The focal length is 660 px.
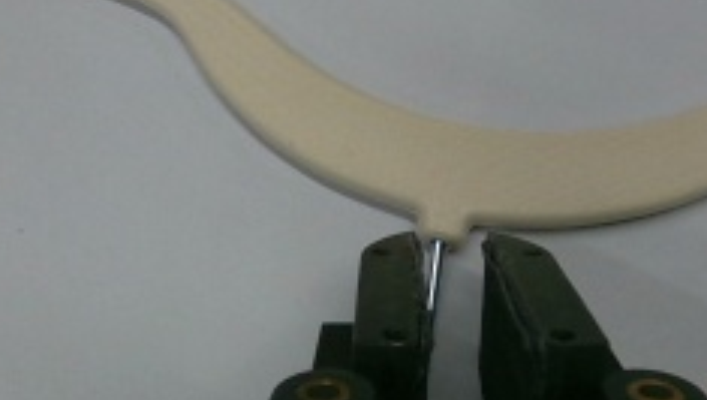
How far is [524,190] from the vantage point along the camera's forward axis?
116 mm

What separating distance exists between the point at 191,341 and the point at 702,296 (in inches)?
3.43

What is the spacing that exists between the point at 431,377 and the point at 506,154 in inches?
1.70

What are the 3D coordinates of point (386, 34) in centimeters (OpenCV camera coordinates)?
(0.7, -3.3, 13.6)

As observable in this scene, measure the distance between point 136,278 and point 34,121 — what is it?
43 mm

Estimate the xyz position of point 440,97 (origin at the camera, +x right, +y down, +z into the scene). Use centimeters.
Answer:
(1.7, -2.0, 12.8)

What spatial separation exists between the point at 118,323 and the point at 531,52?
9.3 cm

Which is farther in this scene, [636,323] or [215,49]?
[215,49]

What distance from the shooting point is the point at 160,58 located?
0.140 m

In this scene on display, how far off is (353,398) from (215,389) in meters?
0.050

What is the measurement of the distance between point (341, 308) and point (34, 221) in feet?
0.202

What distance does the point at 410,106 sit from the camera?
0.127 meters

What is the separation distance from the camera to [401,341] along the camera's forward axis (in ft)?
0.234

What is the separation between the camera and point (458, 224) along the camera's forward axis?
4.50 inches

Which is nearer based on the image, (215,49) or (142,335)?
(142,335)

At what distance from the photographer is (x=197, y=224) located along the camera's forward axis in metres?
0.122

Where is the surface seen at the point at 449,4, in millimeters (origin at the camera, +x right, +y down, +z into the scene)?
(20, -40, 137)

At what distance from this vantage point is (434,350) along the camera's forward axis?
0.103 meters

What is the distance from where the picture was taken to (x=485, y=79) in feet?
0.420

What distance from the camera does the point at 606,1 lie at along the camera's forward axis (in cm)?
13.3
